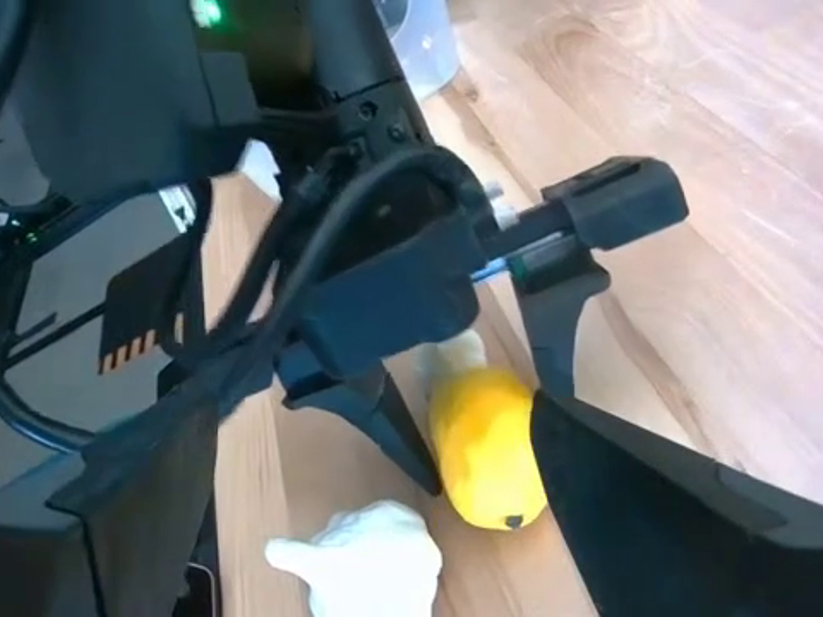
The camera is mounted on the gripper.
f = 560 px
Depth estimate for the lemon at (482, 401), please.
Roughly 211 mm.
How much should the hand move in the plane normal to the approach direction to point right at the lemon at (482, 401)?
Right by 47 mm; down by 50 mm.
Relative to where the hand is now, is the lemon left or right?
Right.
